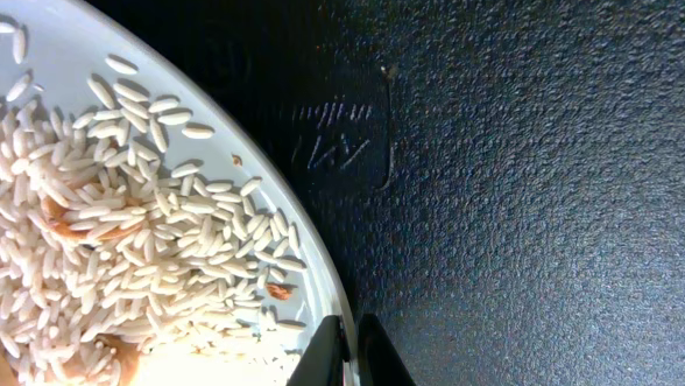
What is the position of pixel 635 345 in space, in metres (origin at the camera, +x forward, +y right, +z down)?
(0.097, 0.078, 0.041)

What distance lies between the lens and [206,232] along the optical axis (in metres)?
0.096

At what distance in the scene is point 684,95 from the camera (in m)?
0.072

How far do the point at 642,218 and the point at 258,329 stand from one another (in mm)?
100

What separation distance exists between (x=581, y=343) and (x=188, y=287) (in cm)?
10.7

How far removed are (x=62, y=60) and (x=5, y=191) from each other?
35 millimetres

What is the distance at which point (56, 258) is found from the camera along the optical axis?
3.80 inches

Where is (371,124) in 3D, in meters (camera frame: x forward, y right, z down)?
(0.084, 0.006, -0.015)

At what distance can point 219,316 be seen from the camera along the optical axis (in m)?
0.103

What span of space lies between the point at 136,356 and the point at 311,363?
0.214 feet

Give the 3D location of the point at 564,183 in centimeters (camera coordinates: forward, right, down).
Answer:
(8.2, 5.0, -0.2)

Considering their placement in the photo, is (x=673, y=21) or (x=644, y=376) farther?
(x=644, y=376)

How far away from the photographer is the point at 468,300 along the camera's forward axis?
9.8 centimetres

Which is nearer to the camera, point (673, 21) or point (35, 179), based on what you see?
point (673, 21)

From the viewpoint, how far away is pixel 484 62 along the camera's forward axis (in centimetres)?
7.5

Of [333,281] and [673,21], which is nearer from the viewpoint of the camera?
[673,21]

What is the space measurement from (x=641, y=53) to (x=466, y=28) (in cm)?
3.4

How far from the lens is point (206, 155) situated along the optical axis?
0.092 metres

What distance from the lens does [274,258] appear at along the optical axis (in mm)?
98

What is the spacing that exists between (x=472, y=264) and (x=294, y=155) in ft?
0.169

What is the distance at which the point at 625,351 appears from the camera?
98 millimetres
